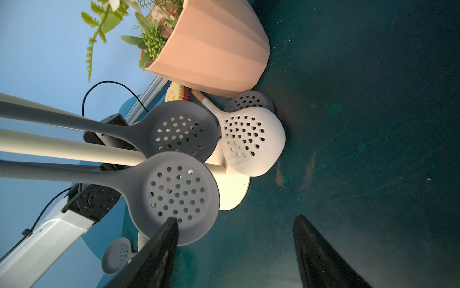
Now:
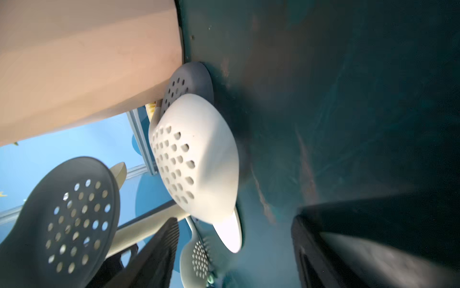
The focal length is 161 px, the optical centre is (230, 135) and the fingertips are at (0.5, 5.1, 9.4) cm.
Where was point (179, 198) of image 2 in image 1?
[240, 153]
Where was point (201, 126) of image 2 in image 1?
[274, 128]
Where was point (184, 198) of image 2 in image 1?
[245, 154]
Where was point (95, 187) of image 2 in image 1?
[195, 124]
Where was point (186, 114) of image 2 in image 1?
[266, 117]
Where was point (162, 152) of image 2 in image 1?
[240, 127]
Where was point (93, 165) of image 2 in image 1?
[199, 112]
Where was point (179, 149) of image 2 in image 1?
[257, 130]
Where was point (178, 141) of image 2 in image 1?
[258, 126]
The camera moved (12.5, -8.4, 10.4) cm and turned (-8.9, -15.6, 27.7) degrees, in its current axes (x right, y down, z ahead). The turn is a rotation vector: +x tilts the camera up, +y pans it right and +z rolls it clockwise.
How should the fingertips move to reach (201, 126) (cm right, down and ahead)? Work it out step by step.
In image 1: (274, 128)
Lens distortion: small
Corrected for the turn = (274, 128) rotated by (8.9, 15.6, -27.7) degrees = (310, 67)
Disparity in x = 310 − 201 = 109 px
Pixels from centre = 310 − 230 = 80 px
Depth = (focal length × move right − pixels from centre × move ahead) ÷ disparity = (161 × 12.5 − 80 × 10.4) ÷ 109 = (2012.5 − 832) ÷ 109 = 1180.5 ÷ 109 = 10.8 cm
Right of the camera = (x − centre x) × depth ÷ focal length = (201 − 230) × 10.8 ÷ 161 = -1.9 cm
Down from the camera = (y − centre y) × depth ÷ focal length = (126 − 135) × 10.8 ÷ 161 = -0.6 cm
From the fingertips = (right, down, depth) − fingertips = (-1.9, -0.6, 10.8) − (0.5, 5.1, 9.4) = (-2.4, -5.7, 1.4) cm
Between the fingers? no
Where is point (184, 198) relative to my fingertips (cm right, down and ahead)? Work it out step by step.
In image 1: (245, 154)
Lens distortion: small
Corrected for the turn = (245, 154) rotated by (8.9, 15.6, -27.7) degrees = (291, 109)
Disparity in x = 291 − 184 = 107 px
Pixels from centre = 291 − 230 = 61 px
Depth = (focal length × move right − pixels from centre × move ahead) ÷ disparity = (161 × 12.5 − 61 × 10.4) ÷ 107 = (2012.5 − 634.4) ÷ 107 = 1378.1 ÷ 107 = 12.9 cm
Right of the camera ≈ -3.6 cm
Down from the camera ≈ 4.7 cm
From the fingertips = (right, down, depth) − fingertips = (-3.6, 4.7, 12.9) − (0.5, 5.1, 9.4) = (-4.1, -0.4, 3.5) cm
Between the fingers? no
